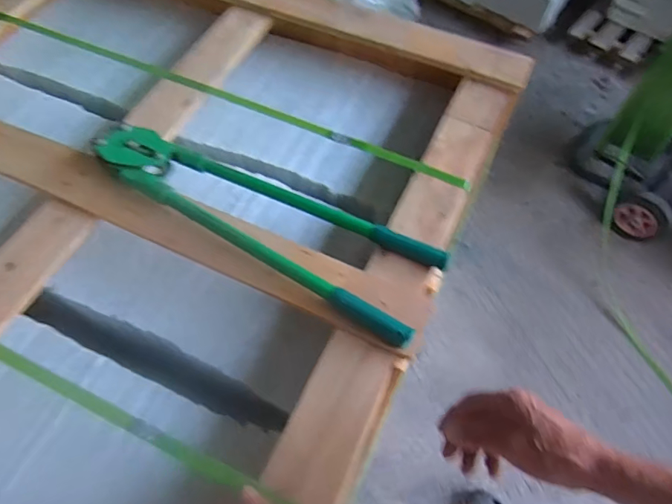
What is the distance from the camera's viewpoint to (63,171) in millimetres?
671

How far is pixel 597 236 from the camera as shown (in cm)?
154.6

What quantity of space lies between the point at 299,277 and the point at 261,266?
57mm

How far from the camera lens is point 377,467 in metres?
1.213

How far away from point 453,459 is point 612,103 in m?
2.111

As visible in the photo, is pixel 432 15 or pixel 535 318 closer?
pixel 535 318

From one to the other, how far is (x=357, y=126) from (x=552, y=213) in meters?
1.054

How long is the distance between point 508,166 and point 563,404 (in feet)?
2.694

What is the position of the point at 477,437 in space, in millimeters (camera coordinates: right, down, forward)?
(126, 165, 411)

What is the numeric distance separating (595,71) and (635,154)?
874 millimetres

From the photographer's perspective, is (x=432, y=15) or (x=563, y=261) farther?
(x=432, y=15)

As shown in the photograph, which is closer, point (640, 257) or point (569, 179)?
point (640, 257)

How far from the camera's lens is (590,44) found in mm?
2142

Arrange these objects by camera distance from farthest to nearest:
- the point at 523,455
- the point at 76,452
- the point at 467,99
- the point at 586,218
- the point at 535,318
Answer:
the point at 586,218
the point at 535,318
the point at 467,99
the point at 76,452
the point at 523,455

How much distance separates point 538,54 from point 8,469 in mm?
2397

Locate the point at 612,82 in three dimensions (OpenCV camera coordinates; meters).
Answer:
(1.258, -0.772, 2.092)

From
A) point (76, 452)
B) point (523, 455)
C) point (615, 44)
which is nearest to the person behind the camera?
point (523, 455)

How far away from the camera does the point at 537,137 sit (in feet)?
5.740

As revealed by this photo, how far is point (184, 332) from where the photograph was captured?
658 mm

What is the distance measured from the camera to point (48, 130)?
2.539 ft

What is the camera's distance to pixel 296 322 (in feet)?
2.162

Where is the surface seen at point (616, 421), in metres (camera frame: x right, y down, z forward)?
(0.809, 0.490, 1.327)

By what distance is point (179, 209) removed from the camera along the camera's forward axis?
1.989 ft
